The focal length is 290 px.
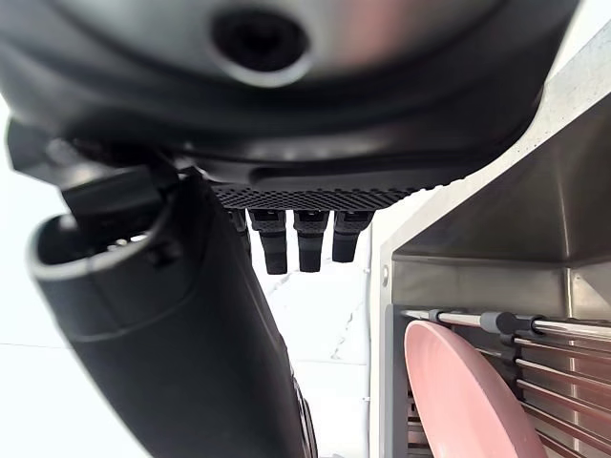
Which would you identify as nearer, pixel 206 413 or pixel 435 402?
pixel 206 413

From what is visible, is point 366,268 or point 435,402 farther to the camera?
point 366,268

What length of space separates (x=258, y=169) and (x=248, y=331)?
3.7 centimetres

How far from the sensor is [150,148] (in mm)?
55

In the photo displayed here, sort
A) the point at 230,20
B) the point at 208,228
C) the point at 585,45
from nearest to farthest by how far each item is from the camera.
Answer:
the point at 230,20
the point at 208,228
the point at 585,45

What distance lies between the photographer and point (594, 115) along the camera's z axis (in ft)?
0.36

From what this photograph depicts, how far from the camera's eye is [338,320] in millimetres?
551

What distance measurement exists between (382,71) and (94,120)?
0.163 feet

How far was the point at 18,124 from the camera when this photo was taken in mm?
49

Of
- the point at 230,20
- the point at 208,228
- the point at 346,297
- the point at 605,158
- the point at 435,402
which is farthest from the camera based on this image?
the point at 346,297

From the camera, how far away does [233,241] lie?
0.07 meters

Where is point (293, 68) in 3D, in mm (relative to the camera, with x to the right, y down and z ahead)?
(-2, -27, 46)

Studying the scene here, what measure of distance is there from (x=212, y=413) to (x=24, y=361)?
0.70m

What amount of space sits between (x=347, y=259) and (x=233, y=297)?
126 mm

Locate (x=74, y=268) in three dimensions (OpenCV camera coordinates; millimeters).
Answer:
(-37, 5, 47)

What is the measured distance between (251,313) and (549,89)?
149 mm

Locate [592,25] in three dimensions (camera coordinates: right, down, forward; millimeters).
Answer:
(101, -75, 96)

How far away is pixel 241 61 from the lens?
0.147 ft

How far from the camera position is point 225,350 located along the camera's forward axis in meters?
0.06

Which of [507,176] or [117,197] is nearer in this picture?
[117,197]

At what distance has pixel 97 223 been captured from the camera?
54 mm

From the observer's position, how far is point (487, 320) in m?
0.25

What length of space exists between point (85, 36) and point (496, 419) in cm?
20.2
